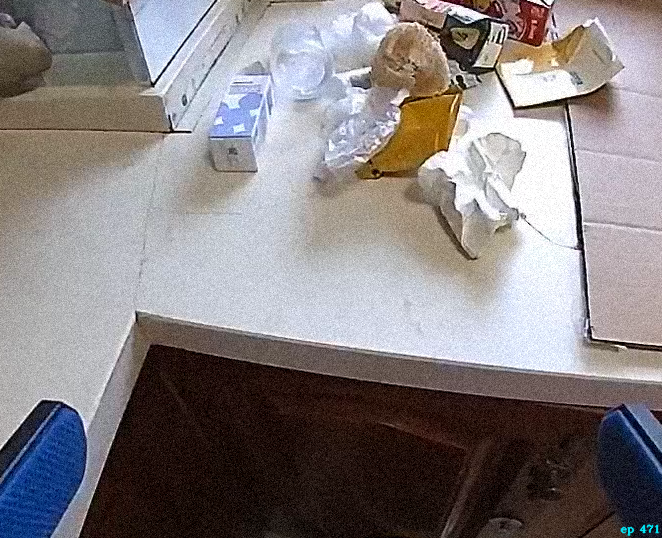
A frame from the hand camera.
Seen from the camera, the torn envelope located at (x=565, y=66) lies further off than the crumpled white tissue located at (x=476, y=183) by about 9.9 cm.
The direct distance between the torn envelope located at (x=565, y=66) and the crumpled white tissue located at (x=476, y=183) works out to 20.0 cm.
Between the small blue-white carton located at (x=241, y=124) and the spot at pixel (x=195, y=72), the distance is 12.2 cm.
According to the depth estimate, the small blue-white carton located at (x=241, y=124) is 45.6 cm from the camera.
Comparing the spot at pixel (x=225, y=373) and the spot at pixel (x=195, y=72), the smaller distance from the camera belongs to the spot at pixel (x=225, y=373).
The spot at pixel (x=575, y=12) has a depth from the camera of 59.5 cm.
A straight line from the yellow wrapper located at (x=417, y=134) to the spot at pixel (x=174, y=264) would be 19.5 cm long.
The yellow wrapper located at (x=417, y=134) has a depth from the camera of 42.4 cm.
